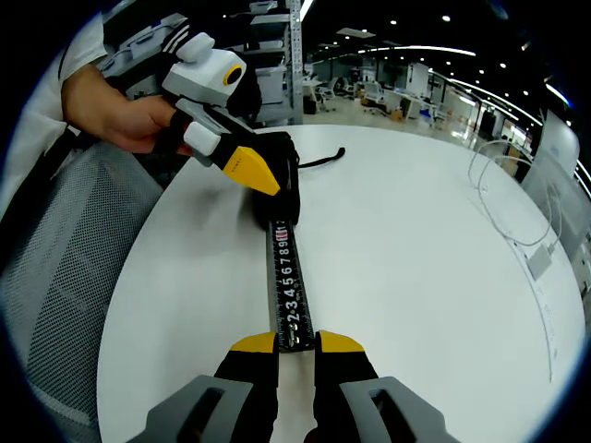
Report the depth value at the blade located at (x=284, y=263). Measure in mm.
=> about 150 mm
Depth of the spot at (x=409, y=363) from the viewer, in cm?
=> about 11 cm
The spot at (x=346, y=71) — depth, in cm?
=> about 377 cm
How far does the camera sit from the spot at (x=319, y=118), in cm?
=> about 287 cm
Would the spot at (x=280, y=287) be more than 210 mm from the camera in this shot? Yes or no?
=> no
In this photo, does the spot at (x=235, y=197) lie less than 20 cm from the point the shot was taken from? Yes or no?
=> no
